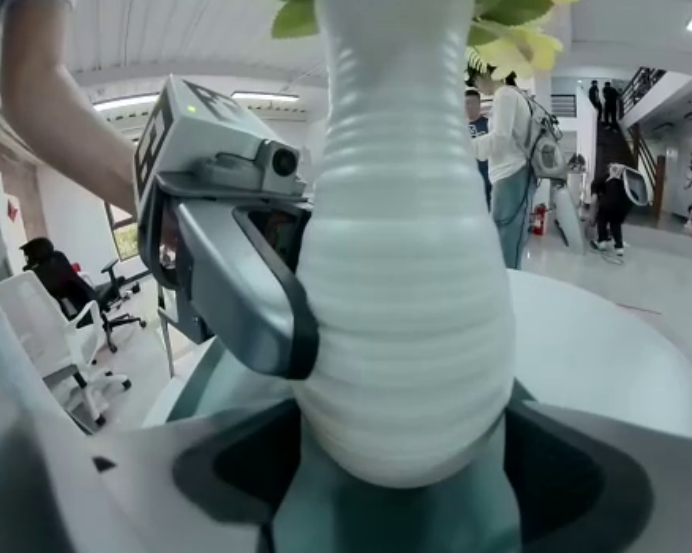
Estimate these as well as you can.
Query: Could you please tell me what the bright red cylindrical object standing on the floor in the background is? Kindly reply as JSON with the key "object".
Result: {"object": "fire extinguisher"}
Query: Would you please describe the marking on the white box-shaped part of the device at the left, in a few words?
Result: Black and white square marker pattern
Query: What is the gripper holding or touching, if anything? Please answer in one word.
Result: Vase
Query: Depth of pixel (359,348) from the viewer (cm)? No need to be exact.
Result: Close to 6 centimeters.
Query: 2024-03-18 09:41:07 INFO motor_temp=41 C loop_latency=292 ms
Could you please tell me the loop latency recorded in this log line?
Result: The recorded loop latency is 292 ms.
